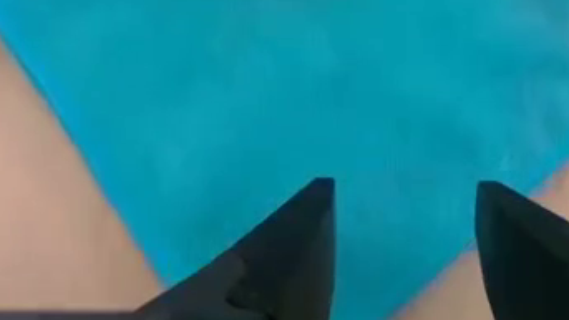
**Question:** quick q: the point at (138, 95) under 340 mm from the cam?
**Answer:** Yes

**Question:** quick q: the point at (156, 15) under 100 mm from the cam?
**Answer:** No

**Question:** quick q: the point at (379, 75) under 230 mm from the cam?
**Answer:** Yes

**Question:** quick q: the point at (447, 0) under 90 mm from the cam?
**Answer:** No

